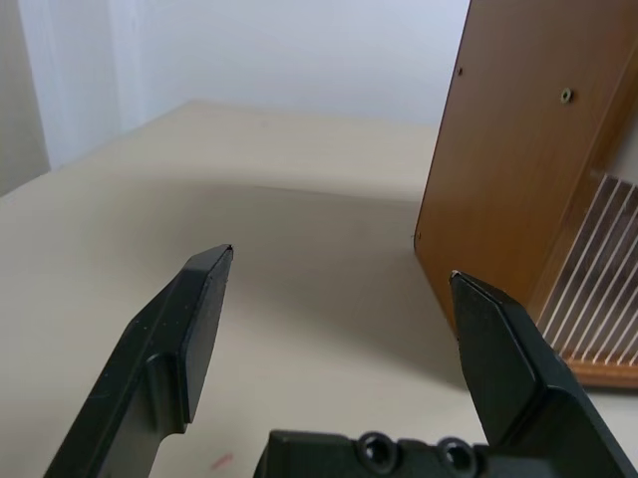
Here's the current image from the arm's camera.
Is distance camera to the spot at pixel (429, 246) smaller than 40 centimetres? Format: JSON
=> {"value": true}
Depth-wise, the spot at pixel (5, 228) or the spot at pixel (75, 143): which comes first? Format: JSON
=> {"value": "spot at pixel (5, 228)"}
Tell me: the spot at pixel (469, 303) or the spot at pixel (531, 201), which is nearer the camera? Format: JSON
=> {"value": "spot at pixel (469, 303)"}
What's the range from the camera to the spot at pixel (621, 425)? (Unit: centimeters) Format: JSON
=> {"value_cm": 17.0}
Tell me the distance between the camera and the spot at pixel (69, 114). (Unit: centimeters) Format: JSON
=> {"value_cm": 57.3}
